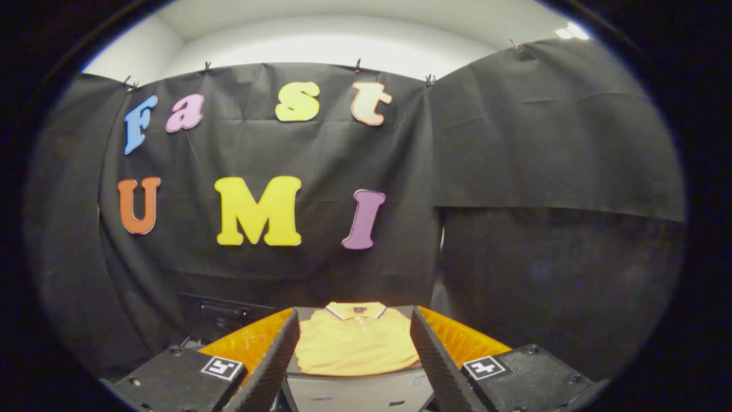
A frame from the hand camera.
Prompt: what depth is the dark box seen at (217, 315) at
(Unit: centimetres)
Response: Approximately 49.1 cm

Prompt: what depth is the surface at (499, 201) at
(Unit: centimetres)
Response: Approximately 71.0 cm

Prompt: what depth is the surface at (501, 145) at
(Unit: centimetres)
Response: Approximately 71.1 cm

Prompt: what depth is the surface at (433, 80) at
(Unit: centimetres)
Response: Approximately 111.9 cm

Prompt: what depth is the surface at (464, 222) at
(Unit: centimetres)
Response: Approximately 84.6 cm

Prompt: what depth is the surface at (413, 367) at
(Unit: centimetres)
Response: Approximately 31.5 cm

